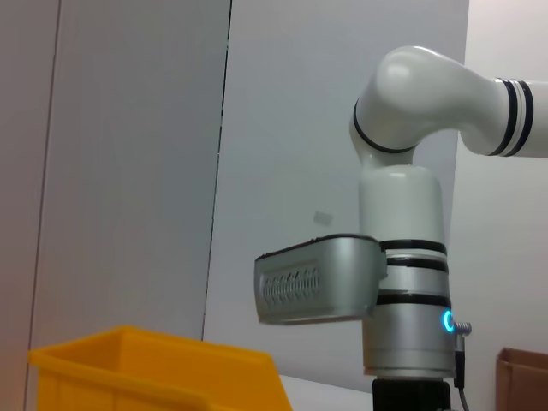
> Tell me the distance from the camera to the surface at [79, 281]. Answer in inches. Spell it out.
Twenty-four inches.
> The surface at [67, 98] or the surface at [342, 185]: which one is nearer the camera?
The surface at [67, 98].
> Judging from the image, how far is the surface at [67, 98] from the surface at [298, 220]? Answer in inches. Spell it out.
Seventeen inches.
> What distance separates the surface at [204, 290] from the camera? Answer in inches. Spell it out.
Thirty-seven inches.
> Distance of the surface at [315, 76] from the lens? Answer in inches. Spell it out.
Thirty-five inches.
